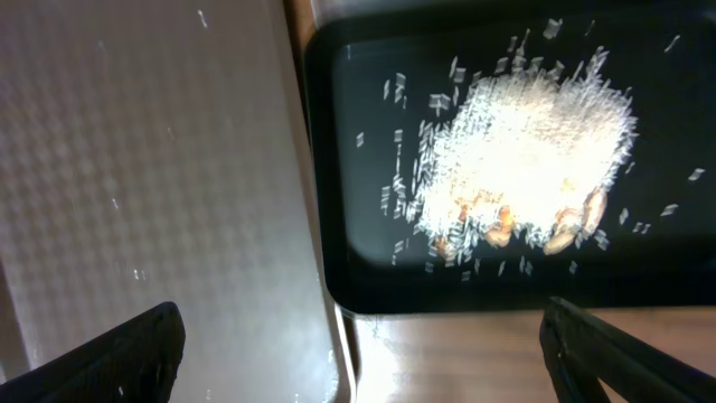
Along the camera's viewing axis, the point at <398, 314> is 8.9 in out.
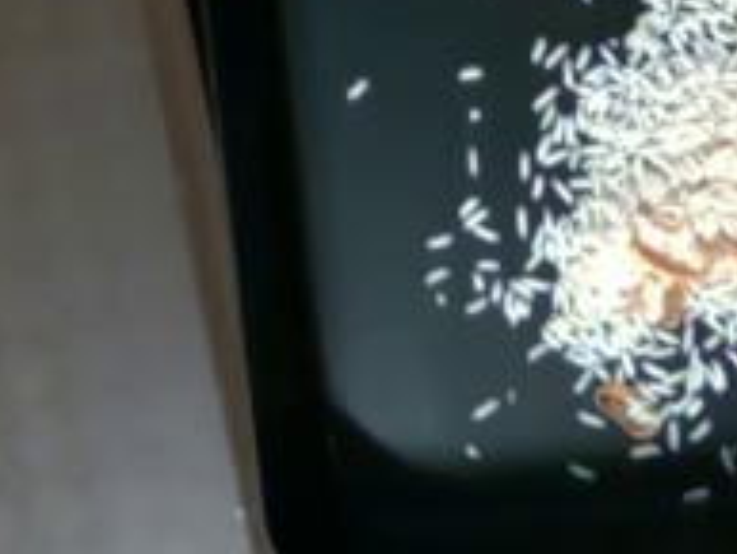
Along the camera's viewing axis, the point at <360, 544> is 11.5 in out.
